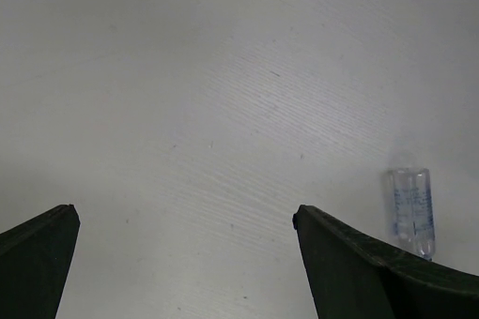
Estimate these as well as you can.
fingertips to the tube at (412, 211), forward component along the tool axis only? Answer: 4.3 in.
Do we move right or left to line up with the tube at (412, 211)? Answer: Right.
